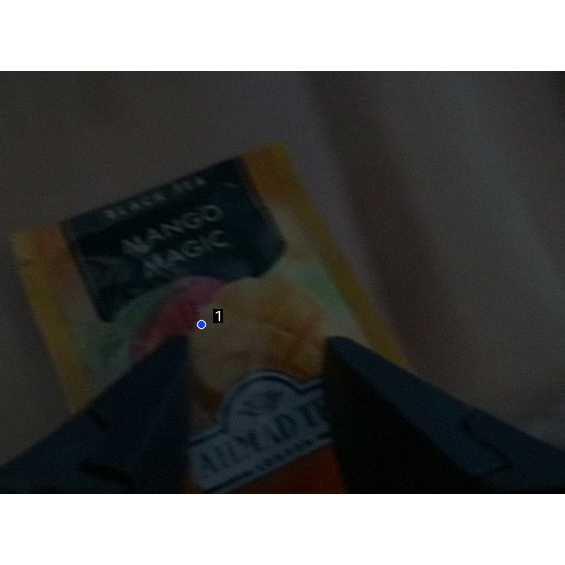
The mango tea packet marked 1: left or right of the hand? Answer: left
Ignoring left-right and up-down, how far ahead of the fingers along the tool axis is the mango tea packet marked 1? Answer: 12 millimeters
